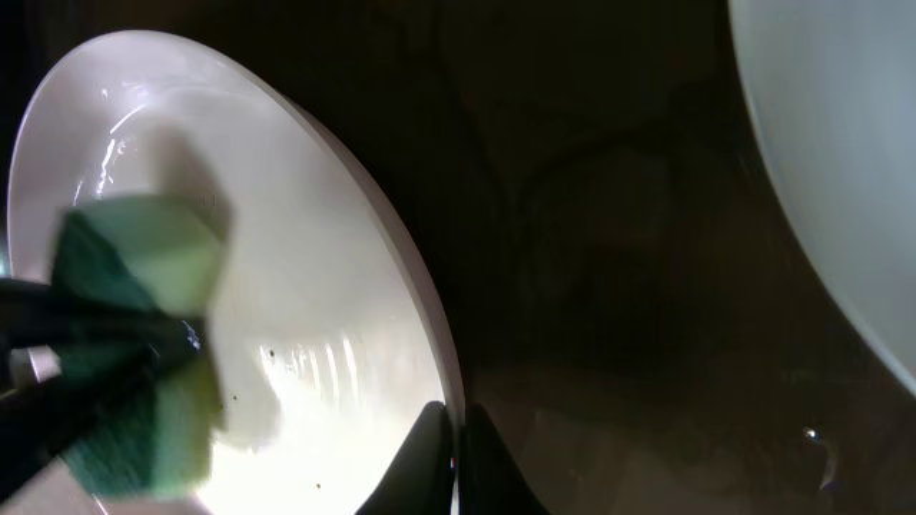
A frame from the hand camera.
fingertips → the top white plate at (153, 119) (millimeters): 129
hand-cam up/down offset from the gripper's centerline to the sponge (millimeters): up by 18
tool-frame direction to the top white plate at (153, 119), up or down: up
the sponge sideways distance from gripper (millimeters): left by 86
